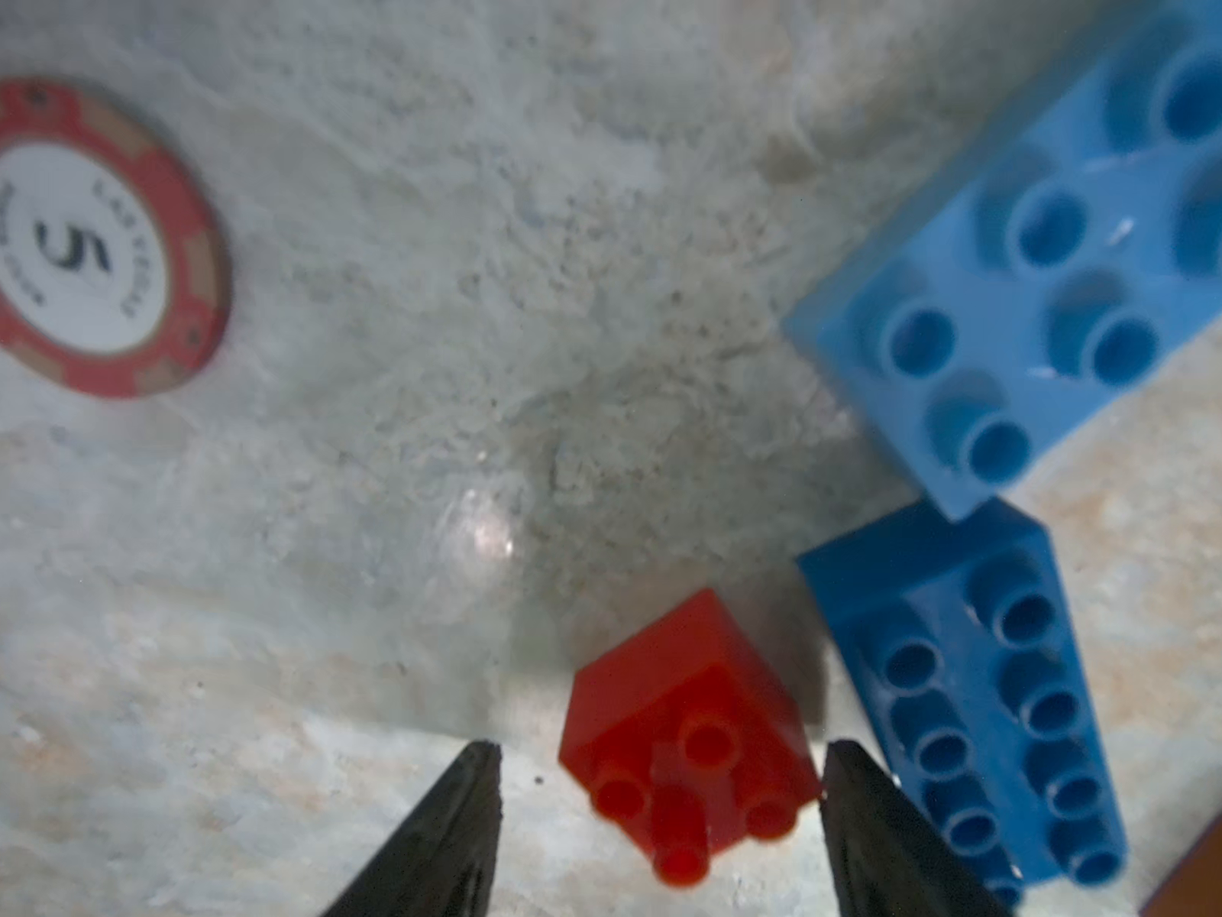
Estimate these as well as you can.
The range from the camera to the small red brick at x=676, y=714 is 77 mm.
The distance between the lens and the red-and-white poker chip is 74 mm.
In this photo, of the light blue oblong brick at x=1087, y=262 and the dark blue oblong brick at x=982, y=714, the one closer to the camera is the light blue oblong brick.
